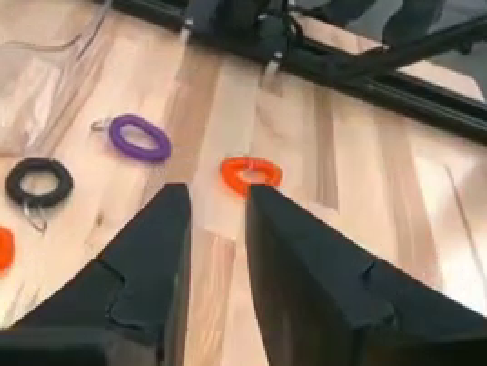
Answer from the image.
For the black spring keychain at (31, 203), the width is 4.6 centimetres.
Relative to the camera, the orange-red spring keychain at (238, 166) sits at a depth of 53.5 centimetres.
